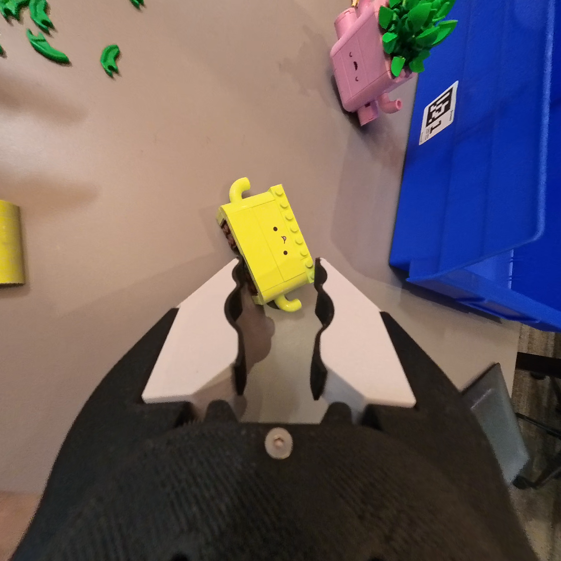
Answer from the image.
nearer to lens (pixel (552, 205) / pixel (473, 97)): pixel (473, 97)
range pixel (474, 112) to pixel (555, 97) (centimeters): 24.4
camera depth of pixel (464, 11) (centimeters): 20.1
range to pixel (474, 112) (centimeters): 16.6
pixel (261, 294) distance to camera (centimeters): 13.9
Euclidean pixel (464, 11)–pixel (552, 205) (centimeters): 21.6
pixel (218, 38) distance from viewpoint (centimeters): 16.6
